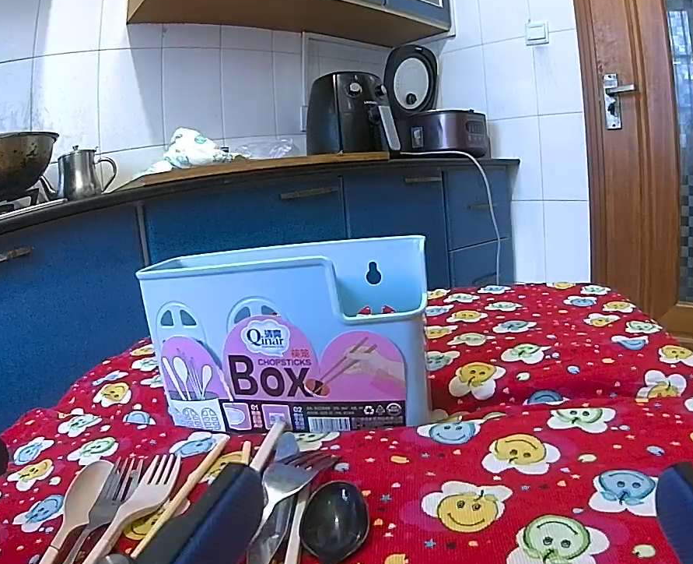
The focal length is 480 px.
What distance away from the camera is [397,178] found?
1185 millimetres

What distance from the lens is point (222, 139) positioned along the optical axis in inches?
54.80

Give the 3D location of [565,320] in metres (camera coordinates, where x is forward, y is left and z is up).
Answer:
(0.417, -0.206, -0.035)

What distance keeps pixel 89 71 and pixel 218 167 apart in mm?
671

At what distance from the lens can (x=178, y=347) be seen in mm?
298

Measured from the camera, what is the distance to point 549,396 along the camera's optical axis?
0.996 feet

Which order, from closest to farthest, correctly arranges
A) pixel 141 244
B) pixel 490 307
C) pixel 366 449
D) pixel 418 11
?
pixel 366 449
pixel 490 307
pixel 141 244
pixel 418 11

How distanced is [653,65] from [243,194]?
1199mm

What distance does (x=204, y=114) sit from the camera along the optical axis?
133.8cm

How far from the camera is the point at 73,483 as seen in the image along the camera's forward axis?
0.227 meters

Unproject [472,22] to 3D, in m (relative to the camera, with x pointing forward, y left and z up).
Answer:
(1.548, -0.410, 0.975)

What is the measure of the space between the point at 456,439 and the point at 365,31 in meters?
1.657

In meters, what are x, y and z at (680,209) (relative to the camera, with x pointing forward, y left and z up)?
(1.146, -0.966, 0.243)

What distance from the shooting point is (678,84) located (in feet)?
3.498

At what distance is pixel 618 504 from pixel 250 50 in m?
1.571

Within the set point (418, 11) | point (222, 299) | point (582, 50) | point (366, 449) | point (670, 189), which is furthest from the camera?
point (418, 11)

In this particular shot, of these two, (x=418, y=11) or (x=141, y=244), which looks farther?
(x=418, y=11)

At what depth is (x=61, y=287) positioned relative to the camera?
672 millimetres

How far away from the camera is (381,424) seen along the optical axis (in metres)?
0.282

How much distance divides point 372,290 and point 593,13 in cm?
142.6

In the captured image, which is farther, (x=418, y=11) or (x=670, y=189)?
(x=418, y=11)

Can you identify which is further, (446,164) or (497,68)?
(497,68)

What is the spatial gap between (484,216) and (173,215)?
3.272 ft
